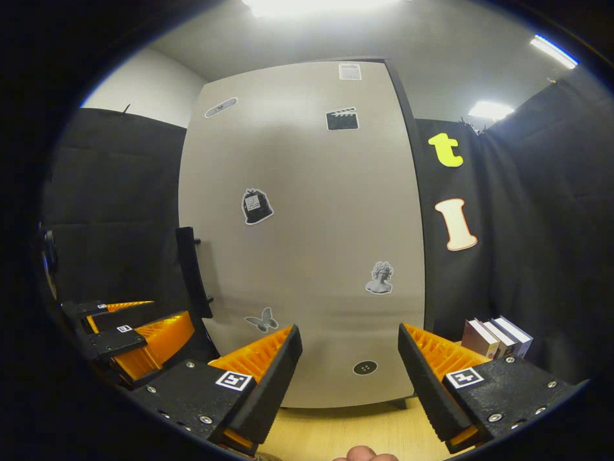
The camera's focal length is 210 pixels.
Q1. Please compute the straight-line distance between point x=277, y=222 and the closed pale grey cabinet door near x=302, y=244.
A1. Roughly 0.049 m

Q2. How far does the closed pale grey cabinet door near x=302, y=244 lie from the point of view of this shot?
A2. Roughly 0.282 m

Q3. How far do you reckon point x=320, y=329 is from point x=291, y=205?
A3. Roughly 0.211 m

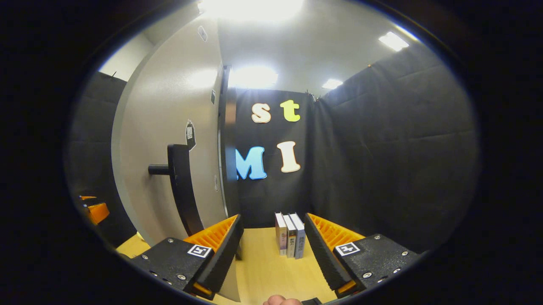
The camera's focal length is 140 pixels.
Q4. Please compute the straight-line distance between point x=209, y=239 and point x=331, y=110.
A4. Roughly 1.112 m

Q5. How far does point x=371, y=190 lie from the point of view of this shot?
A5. Roughly 0.599 m

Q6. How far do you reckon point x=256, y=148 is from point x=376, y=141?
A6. Roughly 0.819 m

